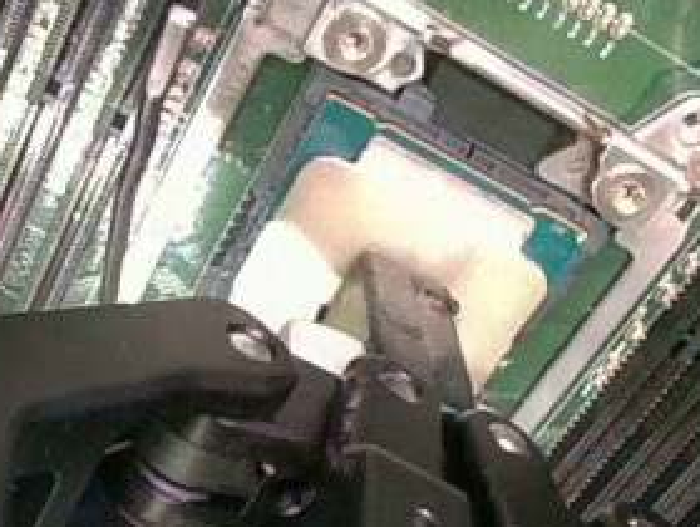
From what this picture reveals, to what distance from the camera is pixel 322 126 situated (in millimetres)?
146

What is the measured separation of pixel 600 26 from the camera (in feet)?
0.48

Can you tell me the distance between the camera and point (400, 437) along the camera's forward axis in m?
0.11

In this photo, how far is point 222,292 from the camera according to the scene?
0.525 feet

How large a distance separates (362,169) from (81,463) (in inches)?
2.69

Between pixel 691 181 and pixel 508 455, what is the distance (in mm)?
58

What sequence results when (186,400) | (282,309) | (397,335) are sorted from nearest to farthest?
(186,400) < (397,335) < (282,309)

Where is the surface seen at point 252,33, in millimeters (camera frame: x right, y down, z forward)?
(-14, -32, 145)

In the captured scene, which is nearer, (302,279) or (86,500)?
(86,500)

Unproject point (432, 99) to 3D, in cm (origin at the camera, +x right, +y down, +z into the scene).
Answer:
(1.2, -2.4, 14.9)

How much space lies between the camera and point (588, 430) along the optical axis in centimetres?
17.5

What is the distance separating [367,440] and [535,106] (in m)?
0.07

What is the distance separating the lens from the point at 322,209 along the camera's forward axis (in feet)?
0.49

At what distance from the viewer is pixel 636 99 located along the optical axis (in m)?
0.15

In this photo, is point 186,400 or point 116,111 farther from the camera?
point 116,111

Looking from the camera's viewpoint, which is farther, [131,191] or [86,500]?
[131,191]

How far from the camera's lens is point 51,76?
14.6 centimetres

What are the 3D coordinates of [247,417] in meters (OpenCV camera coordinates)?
(-0.011, 0.017, 0.107)

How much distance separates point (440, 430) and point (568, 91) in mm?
60

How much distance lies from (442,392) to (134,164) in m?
0.06

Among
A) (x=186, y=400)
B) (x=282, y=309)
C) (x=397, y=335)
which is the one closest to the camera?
(x=186, y=400)

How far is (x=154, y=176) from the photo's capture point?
154 mm

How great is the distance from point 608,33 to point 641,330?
49mm
